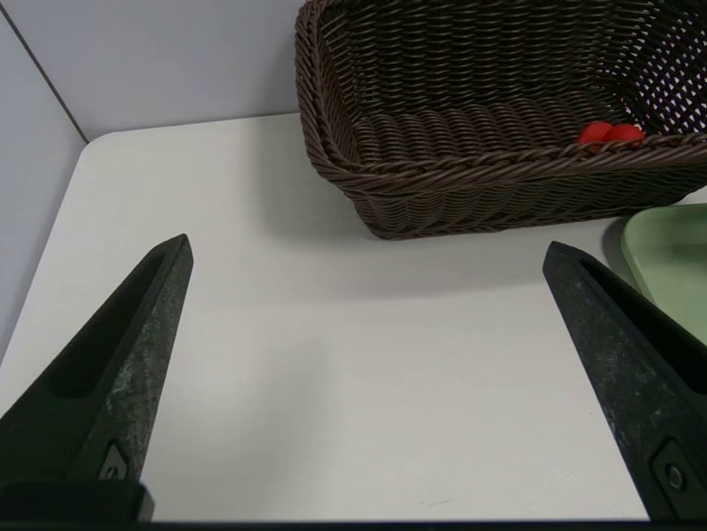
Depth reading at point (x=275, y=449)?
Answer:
272 millimetres
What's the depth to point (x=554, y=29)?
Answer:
384 millimetres
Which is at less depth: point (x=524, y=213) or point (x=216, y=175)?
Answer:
point (x=524, y=213)
